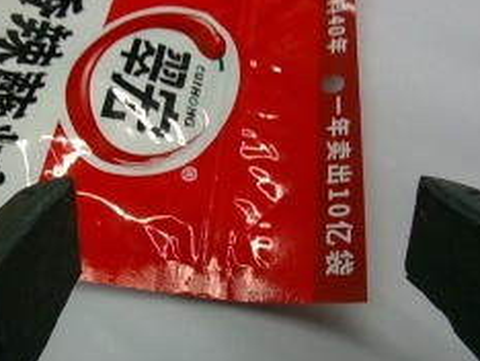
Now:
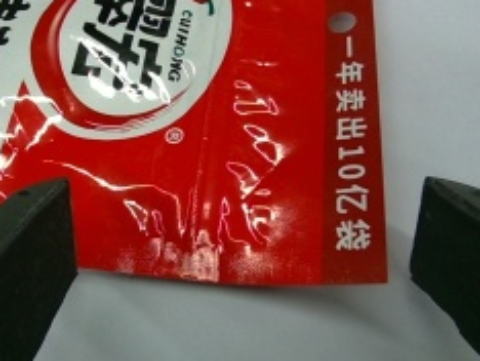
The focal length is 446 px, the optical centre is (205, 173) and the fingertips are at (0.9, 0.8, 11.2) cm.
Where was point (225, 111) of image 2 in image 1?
[232, 154]
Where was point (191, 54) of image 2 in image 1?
[205, 104]
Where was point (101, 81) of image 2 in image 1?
[126, 123]
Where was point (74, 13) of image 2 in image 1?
[103, 63]
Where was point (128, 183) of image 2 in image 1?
[149, 214]
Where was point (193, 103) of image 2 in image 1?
[206, 147]
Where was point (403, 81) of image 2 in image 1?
[382, 135]
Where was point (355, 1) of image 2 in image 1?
[344, 66]
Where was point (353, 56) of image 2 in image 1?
[342, 113]
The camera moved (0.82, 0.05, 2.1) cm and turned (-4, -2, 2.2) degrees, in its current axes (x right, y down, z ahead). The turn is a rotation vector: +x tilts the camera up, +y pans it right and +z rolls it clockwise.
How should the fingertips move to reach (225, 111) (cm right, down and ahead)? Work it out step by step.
Match in image 1: (232, 154)
Lens distortion: small
Corrected for the turn = (232, 154) rotated by (4, 2, -2.2) degrees = (247, 121)
Disparity in x = 247 - 225 = 22 px
Pixels from centre = 247 - 205 = 42 px
Depth = (focal length · move right - pixels from centre · move ahead) / disparity = (446 · 0.82 - 42 · 2.1) / 22 = (365.72 - 88.2) / 22 = 277.52 / 22 = 12.6 cm
Right of the camera = (x - centre x) · depth / focal length = (225 - 205) · 12.6 / 446 = 0.6 cm
Down from the camera = (y - centre y) · depth / focal length = (111 - 173) · 12.6 / 446 = -1.8 cm
Offset = (right, down, depth) - fingertips = (0.6, -1.8, 12.6) - (0.9, 0.8, 11.2) = (-0.3, -2.6, 1.4) cm
Would the fingertips close on that exact spot? no
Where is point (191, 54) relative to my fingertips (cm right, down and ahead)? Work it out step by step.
Match in image 1: (205, 104)
Lens distortion: small
Corrected for the turn = (205, 104) rotated by (4, 2, -2.2) degrees = (217, 71)
Disparity in x = 217 - 191 = 26 px
Pixels from centre = 217 - 205 = 12 px
Depth = (focal length · move right - pixels from centre · move ahead) / disparity = (446 · 0.82 - 12 · 2.1) / 26 = (365.72 - 25.2) / 26 = 340.52 / 26 = 13.1 cm
Right of the camera = (x - centre x) · depth / focal length = (191 - 205) · 13.1 / 446 = -0.4 cm
Down from the camera = (y - centre y) · depth / focal length = (54 - 173) · 13.1 / 446 = -3.5 cm
Offset = (right, down, depth) - fingertips = (-0.4, -3.5, 13.1) - (0.9, 0.8, 11.2) = (-1.3, -4.3, 1.9) cm
Would the fingertips close on that exact spot? no
